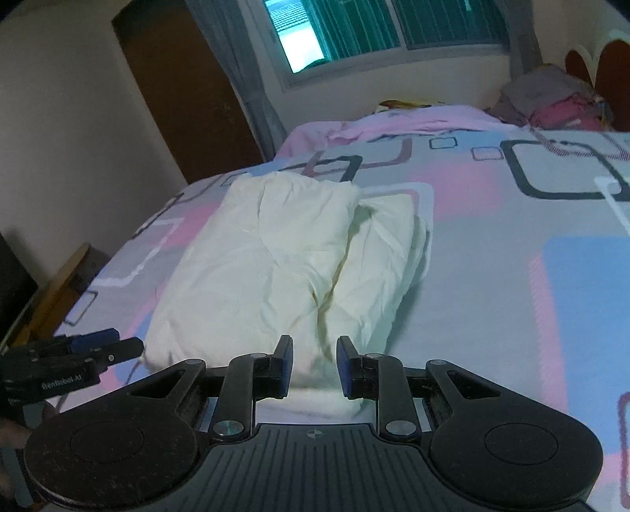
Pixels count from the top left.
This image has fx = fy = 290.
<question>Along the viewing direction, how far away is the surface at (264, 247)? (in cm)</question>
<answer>about 23.2 cm</answer>
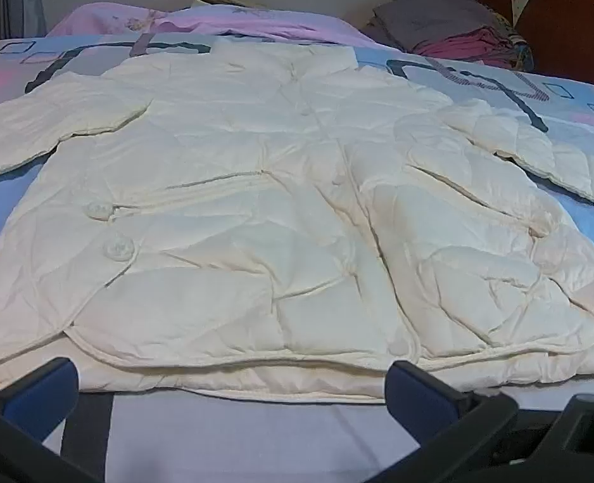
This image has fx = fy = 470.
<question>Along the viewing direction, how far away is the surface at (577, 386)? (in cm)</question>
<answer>about 27.7 cm</answer>
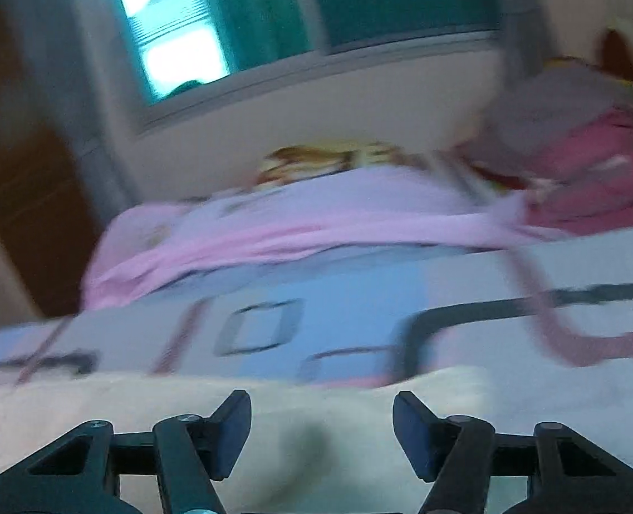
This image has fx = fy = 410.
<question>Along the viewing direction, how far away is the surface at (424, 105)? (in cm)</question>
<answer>about 148.5 cm</answer>
